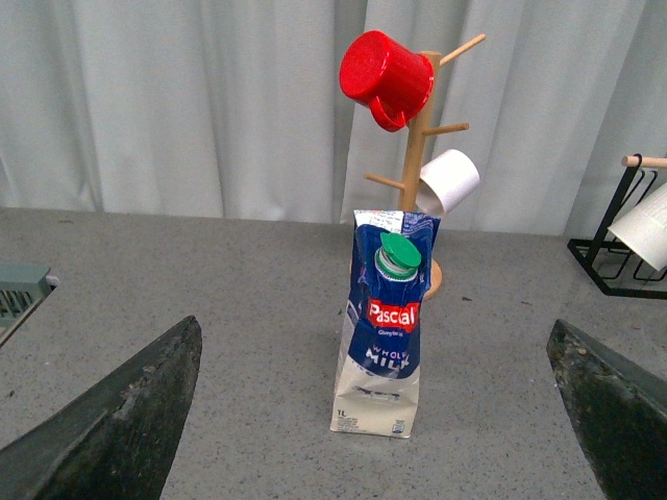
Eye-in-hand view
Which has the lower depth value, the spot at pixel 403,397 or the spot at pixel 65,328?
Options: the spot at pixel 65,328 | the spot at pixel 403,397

the spot at pixel 403,397

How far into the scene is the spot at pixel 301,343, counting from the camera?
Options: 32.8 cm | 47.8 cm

47.8 cm

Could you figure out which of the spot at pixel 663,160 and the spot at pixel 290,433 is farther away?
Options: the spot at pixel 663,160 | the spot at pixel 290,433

the spot at pixel 663,160

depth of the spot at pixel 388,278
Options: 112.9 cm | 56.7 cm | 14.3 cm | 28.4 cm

28.4 cm

